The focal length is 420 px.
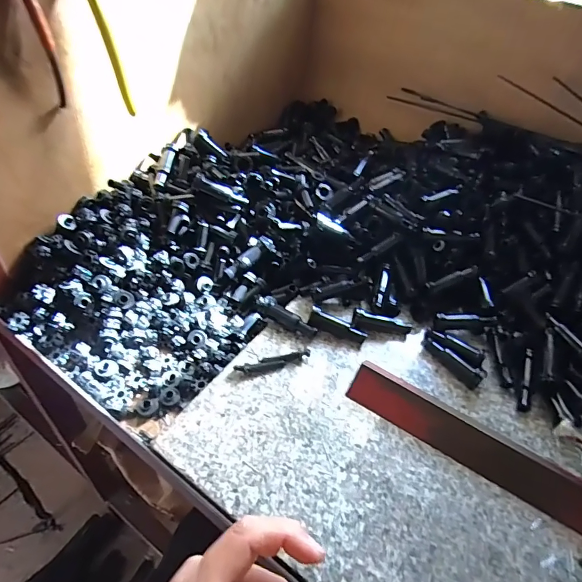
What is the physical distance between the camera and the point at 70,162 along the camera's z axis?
448 millimetres

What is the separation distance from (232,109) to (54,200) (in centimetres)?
31.3

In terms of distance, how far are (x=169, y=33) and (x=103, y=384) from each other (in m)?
0.388

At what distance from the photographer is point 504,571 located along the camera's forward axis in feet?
1.073

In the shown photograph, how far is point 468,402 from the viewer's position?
0.429 m

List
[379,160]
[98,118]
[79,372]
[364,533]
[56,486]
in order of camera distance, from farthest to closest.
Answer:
[56,486] > [379,160] > [98,118] > [79,372] > [364,533]

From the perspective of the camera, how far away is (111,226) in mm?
470

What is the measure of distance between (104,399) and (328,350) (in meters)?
0.225

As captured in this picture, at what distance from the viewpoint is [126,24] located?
426 millimetres

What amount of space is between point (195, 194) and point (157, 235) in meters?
0.068

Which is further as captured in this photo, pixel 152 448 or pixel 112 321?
pixel 112 321

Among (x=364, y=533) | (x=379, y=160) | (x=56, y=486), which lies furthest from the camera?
(x=56, y=486)

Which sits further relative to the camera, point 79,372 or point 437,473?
point 79,372

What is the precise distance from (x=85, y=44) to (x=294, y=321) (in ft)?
1.114

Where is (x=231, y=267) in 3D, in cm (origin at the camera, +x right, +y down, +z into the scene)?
(-7.0, -2.7, 49.7)

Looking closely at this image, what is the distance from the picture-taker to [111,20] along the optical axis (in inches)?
16.13

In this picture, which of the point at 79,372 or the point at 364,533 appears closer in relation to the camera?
the point at 364,533

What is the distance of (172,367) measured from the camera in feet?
1.427

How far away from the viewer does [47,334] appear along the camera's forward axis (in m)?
0.431

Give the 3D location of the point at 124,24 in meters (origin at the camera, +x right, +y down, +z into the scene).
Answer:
(-0.167, -0.269, 0.424)

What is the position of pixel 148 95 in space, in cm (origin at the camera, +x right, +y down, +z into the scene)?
(-16.6, -22.8, 49.3)

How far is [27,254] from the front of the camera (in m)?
0.452

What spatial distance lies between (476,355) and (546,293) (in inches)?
5.05
